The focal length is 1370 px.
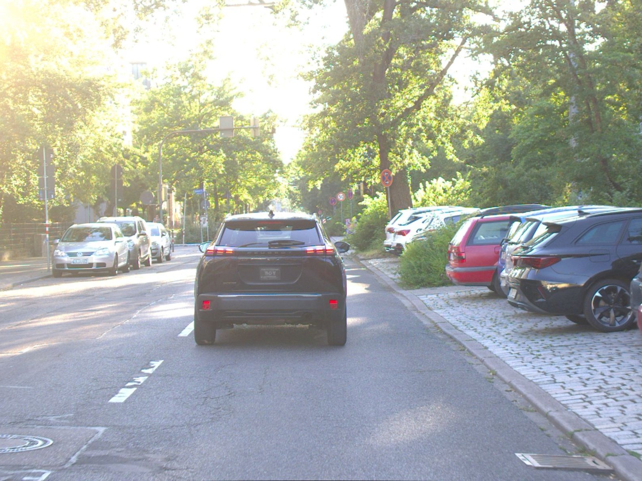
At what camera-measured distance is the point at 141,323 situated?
19.0 metres

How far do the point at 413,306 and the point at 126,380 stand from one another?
11760 mm

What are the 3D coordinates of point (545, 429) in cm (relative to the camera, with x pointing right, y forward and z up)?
(166, 1021, -139)

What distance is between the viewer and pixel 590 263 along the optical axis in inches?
644

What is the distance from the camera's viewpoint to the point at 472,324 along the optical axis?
1961 centimetres

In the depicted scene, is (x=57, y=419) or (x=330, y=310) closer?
(x=57, y=419)

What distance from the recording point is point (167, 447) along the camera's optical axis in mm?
8815

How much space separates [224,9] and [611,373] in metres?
32.7

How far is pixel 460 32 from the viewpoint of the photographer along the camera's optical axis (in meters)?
41.2

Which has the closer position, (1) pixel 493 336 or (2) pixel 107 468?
(2) pixel 107 468

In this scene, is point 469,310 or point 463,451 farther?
point 469,310

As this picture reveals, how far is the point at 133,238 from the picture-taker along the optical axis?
127ft

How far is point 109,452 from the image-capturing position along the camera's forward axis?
28.4ft

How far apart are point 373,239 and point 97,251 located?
16979 millimetres

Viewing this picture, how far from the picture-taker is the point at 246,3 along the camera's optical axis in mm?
44572

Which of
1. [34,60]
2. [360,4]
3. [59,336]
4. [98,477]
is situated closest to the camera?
[98,477]

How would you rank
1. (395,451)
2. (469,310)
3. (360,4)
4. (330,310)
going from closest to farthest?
(395,451), (330,310), (469,310), (360,4)

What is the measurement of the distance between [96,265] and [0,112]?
619 centimetres

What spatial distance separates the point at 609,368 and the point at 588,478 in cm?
475

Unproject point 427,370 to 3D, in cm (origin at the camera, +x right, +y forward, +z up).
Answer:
(105, 1351, -127)

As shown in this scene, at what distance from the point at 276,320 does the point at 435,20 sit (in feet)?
94.3

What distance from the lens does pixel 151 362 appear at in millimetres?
13976

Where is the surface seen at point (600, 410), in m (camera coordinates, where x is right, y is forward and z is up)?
(2.19, 10.80, -1.33)
